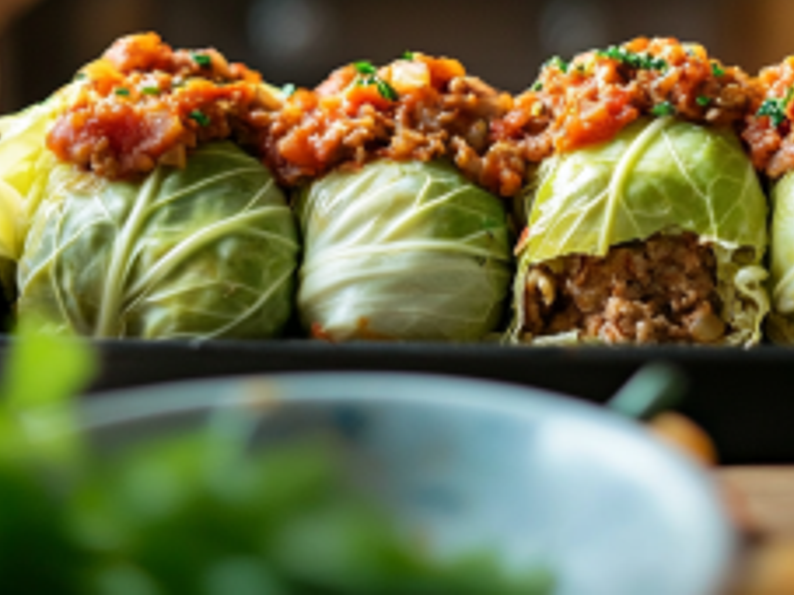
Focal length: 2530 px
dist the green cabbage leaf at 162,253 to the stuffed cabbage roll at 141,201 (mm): 16
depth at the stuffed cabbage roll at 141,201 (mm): 634
